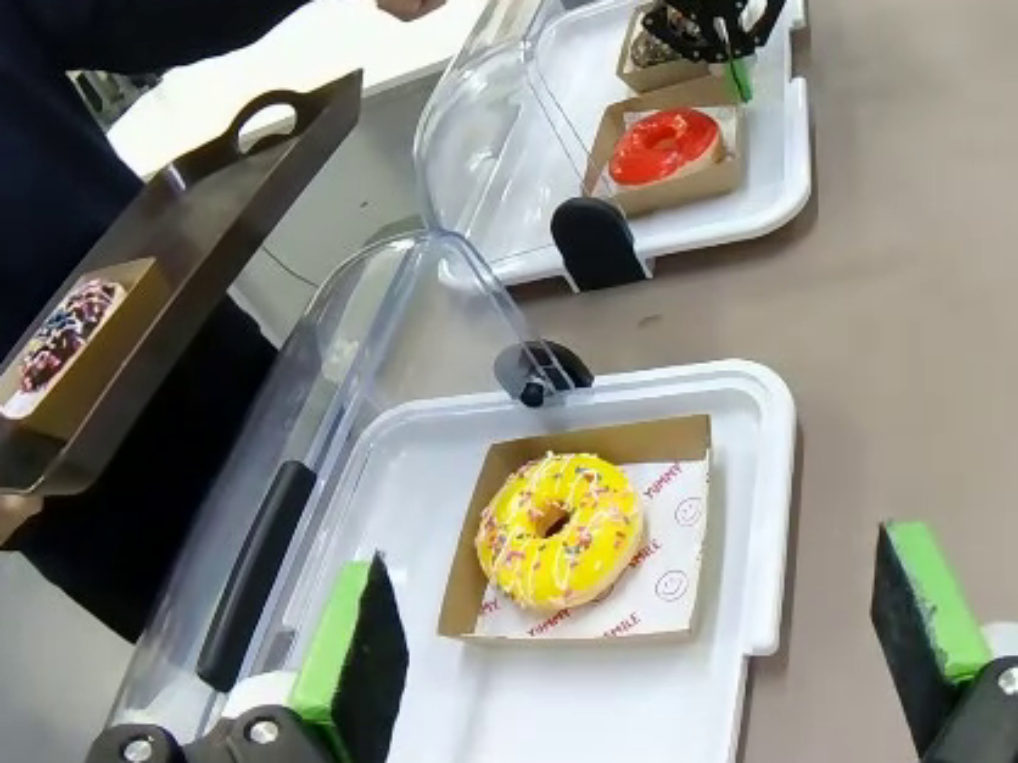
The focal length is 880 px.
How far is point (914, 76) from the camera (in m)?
0.69
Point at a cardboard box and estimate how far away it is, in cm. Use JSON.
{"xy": [666, 583], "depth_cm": 43.7}
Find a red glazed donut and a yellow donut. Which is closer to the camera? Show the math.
Red glazed donut: at (666, 142), depth ≈ 68.5 cm
Yellow donut: at (561, 522), depth ≈ 47.6 cm
Comparison: 47.6 < 68.5
Closer: yellow donut
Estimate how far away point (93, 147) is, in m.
0.66
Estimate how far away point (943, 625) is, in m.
0.10
